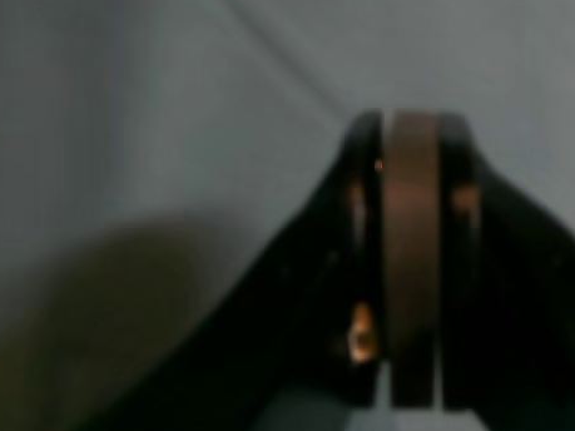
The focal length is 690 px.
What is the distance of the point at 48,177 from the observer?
0.600 feet

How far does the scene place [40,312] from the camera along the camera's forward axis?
0.181 m

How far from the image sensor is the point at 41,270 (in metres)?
0.182

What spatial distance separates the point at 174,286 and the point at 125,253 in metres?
0.014

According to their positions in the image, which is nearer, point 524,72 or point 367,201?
point 367,201

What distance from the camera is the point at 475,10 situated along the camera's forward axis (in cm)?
16.8

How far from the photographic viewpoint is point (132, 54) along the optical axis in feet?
0.595

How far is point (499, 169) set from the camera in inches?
6.49

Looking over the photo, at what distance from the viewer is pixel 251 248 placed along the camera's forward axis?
175 mm

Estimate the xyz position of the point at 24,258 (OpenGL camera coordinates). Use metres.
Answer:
(-0.062, -0.010, -0.183)

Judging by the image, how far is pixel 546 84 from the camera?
0.164 meters

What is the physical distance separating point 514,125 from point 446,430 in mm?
77

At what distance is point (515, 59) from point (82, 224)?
0.115 metres

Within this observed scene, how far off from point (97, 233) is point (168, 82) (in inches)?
1.62

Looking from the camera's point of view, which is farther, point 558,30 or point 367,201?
point 558,30

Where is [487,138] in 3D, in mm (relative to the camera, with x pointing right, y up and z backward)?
(50, 19, -165)

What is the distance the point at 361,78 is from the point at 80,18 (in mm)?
71

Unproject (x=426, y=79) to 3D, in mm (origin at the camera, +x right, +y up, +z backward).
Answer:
(35, 34, -169)

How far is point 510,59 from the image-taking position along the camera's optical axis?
166mm
